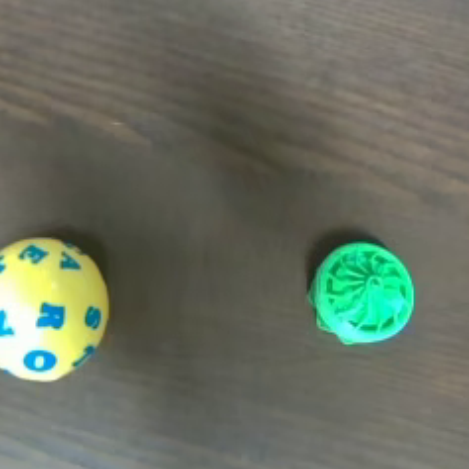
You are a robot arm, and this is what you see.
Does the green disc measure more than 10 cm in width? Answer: Nope.
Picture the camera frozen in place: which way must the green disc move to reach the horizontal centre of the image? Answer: left
